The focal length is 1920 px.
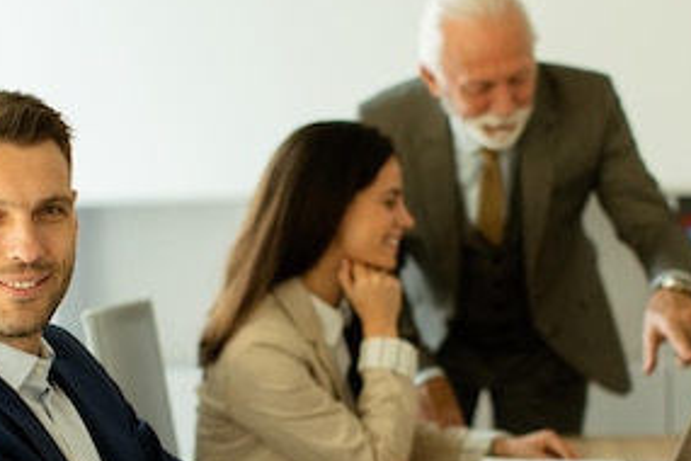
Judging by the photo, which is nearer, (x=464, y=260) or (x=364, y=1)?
(x=464, y=260)

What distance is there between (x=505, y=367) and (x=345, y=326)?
2.64 ft

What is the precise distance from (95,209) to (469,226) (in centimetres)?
145

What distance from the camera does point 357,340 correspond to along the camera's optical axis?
137 inches

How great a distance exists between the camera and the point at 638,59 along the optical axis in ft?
16.5

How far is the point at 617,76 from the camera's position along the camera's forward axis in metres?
5.03

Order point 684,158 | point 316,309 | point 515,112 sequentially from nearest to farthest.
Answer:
point 316,309 → point 515,112 → point 684,158

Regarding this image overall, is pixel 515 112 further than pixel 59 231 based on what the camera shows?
Yes

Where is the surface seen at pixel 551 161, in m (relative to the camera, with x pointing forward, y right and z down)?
(4.08, 0.44, -0.15)

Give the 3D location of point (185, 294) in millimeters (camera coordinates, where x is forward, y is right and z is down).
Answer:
(5128, -429, 172)

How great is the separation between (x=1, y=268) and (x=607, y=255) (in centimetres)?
302

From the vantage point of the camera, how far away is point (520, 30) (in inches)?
158

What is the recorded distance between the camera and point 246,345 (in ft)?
10.2

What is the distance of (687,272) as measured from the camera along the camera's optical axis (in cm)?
383

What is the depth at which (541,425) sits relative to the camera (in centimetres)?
415

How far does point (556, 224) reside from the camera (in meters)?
4.12

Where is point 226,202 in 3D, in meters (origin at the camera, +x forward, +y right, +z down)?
(4.97, -0.31, -0.07)

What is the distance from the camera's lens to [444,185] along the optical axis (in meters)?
4.05

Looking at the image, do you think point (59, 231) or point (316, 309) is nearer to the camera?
point (59, 231)

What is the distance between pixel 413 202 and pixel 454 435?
0.80 meters

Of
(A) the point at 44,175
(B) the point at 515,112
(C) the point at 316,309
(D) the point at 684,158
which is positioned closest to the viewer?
(A) the point at 44,175

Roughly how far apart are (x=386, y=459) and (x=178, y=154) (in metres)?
2.14

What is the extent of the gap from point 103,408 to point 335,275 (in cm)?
102
